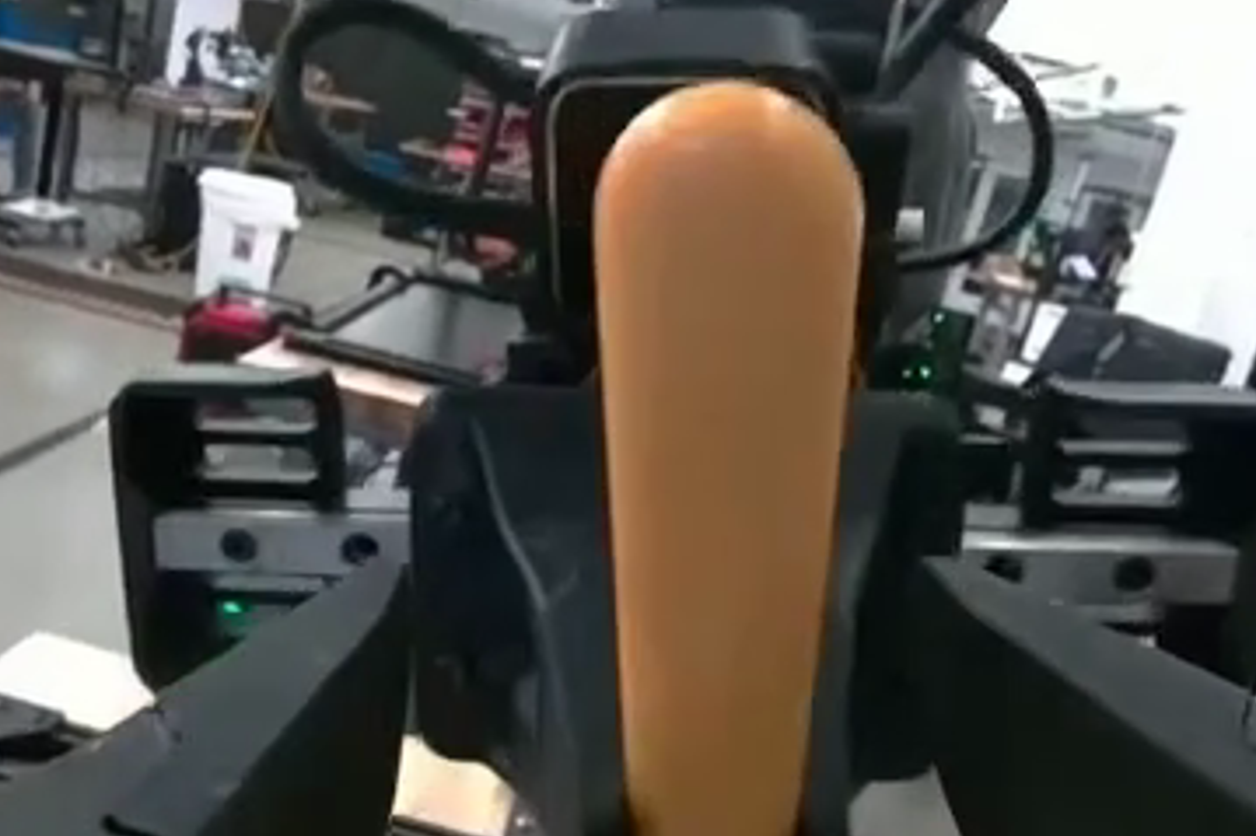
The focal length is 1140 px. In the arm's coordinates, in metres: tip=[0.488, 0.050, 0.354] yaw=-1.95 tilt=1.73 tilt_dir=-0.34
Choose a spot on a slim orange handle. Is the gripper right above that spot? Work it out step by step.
Slim orange handle: pixel (725, 232)
Spot straight below the gripper: (628, 779)
Error right in the image ≈ -0.008 m, ignoring height (the point only appears right of the landing spot because of the viewpoint)
Error up in the image ≈ -0.024 m, ignoring height (the point only appears above the landing spot because of the viewpoint)
Image right, in the arm's axes = (cos(yaw), sin(yaw)) = (cos(-1.95), sin(-1.95)) = (-0.370, -0.929)
Image up, in the arm's axes = (-sin(yaw), cos(yaw)) = (0.929, -0.370)
Move = error right × image right + error up × image up = -0.008 × (-0.370, -0.929) + (-0.024) × (0.929, -0.370) = (-0.019, 0.016) m
Target = tip + move = (0.488, 0.050) + (-0.019, 0.016) = (0.469, 0.066) m
Length of the move = √((-0.019)² + 0.016²) = 0.025 m
Lined up (within 0.02 m)? 0.025 ≥ 0.02, so no
